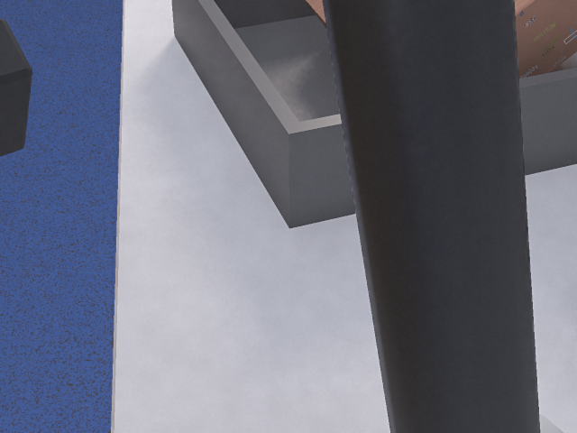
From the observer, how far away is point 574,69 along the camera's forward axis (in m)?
0.720

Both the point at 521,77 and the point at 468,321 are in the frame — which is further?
the point at 521,77

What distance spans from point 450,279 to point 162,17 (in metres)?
0.715

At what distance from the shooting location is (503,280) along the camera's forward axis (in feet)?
0.961

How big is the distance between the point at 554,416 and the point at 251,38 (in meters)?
0.473

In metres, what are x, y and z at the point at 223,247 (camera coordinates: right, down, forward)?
(-0.043, 0.020, 0.684)

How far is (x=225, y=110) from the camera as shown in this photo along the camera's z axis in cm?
80.1

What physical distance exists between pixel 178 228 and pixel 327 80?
8.72 inches

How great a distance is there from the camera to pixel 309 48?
35.41 inches

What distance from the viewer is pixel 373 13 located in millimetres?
252

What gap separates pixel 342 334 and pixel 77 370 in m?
1.360

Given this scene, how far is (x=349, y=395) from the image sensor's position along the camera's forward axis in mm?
578

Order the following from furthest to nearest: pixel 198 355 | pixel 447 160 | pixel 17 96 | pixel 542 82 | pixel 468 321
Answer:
pixel 542 82 → pixel 198 355 → pixel 17 96 → pixel 468 321 → pixel 447 160

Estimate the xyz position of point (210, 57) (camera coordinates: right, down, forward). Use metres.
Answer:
(-0.061, -0.124, 0.812)

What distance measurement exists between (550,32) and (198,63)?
287 millimetres

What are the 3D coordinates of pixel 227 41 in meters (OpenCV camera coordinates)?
(-0.044, -0.126, 0.755)

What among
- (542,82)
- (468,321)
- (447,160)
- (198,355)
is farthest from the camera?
(542,82)

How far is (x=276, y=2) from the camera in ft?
3.048

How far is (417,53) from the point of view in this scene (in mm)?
254

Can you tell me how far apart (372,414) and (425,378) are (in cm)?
26.4

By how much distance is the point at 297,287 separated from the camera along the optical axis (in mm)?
652

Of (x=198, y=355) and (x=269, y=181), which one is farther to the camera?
(x=269, y=181)

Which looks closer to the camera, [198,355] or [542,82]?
[198,355]
